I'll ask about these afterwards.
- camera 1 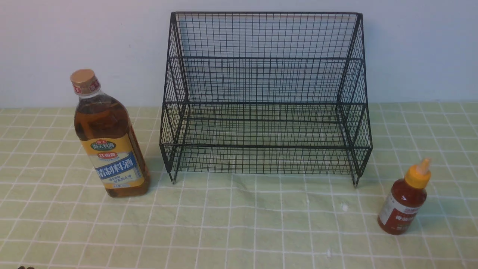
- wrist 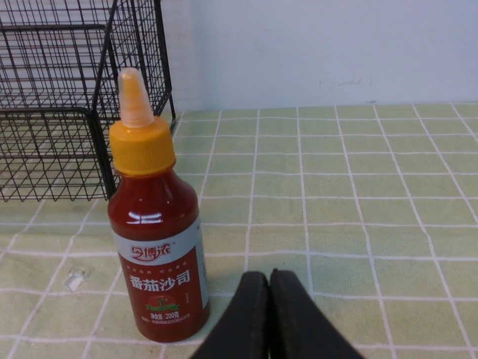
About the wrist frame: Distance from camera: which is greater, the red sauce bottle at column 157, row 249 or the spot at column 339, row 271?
The spot at column 339, row 271
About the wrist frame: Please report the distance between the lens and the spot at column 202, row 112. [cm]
63.0 cm
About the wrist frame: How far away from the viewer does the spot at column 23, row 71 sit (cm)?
61.5 cm
